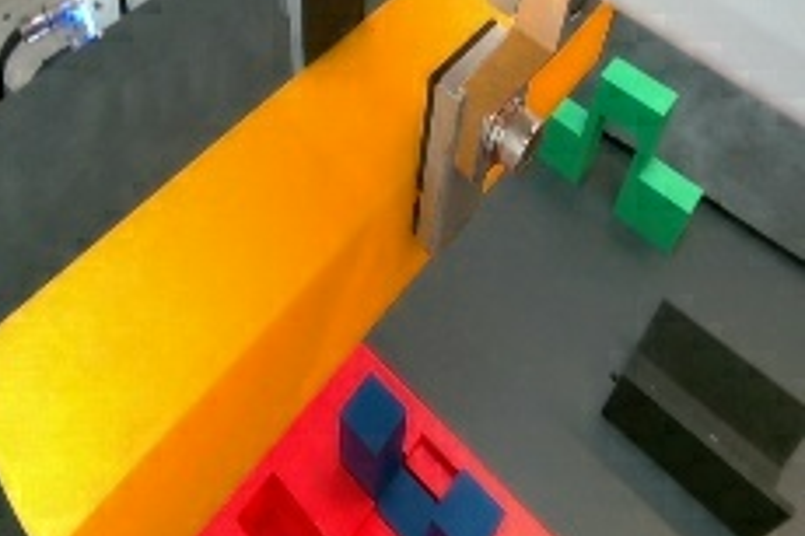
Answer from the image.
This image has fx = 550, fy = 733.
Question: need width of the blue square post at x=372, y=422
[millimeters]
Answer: about 39 mm

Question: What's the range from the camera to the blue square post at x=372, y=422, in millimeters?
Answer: about 327 mm

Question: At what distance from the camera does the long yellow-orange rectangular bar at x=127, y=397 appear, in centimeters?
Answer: about 10.7 cm

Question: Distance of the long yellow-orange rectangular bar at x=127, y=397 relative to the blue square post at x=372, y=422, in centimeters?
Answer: about 23.3 cm

